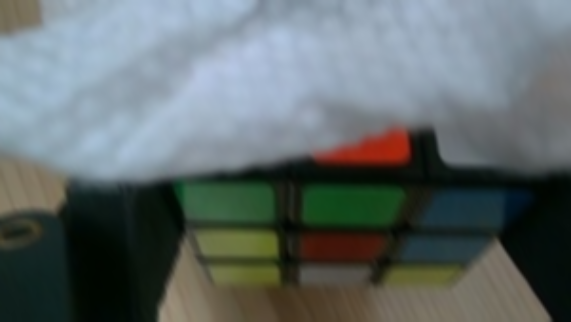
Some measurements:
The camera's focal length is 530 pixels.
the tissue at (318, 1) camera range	3 inches
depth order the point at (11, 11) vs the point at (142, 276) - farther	The point at (11, 11)
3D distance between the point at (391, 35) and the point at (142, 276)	2 inches
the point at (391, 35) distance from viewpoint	3 inches
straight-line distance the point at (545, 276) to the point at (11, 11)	8 inches
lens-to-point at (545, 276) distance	3 inches
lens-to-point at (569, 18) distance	3 inches
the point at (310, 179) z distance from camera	3 inches
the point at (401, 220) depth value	3 inches
